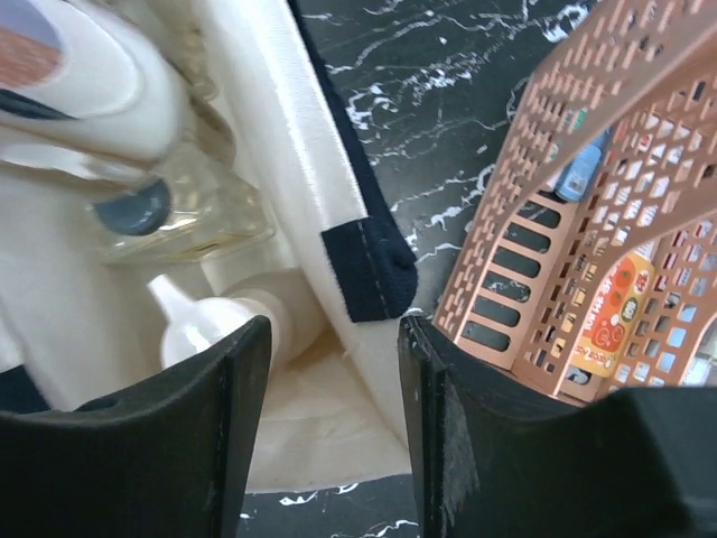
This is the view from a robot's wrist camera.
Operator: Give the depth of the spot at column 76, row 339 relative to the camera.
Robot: 0.199 m
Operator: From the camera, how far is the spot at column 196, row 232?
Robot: 0.254 m
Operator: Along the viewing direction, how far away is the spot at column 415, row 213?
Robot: 0.394 m
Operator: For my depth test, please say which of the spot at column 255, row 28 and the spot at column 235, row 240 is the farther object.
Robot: the spot at column 235, row 240
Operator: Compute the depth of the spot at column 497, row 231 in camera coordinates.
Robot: 0.308 m
